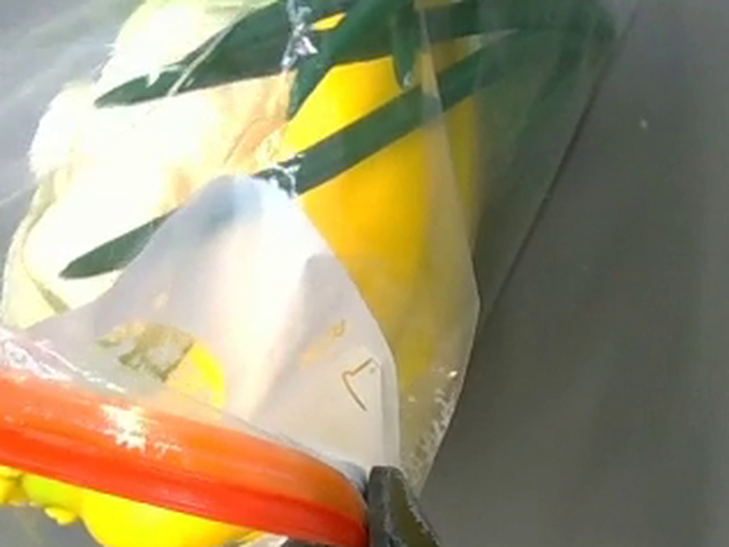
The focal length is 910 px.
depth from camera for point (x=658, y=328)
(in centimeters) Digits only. 24.4
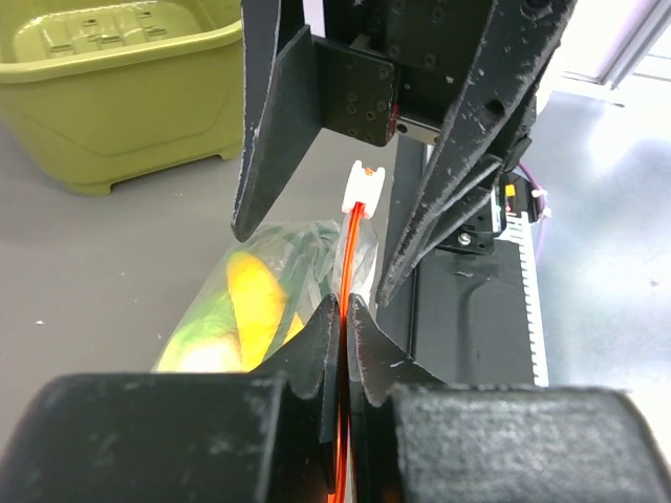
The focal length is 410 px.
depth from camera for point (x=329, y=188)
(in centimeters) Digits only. 49.1
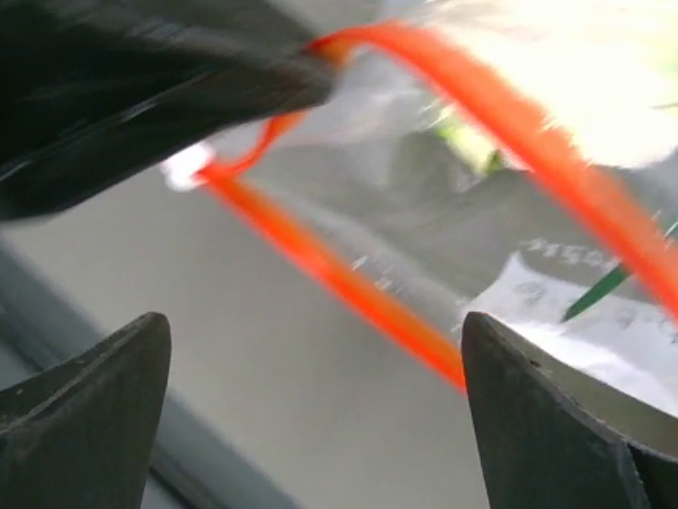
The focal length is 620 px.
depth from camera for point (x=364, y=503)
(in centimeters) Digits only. 29.4
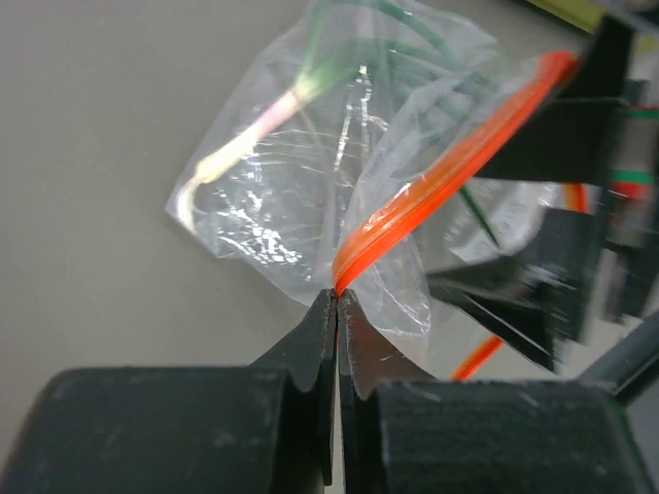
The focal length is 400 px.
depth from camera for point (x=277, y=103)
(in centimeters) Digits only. 29.4
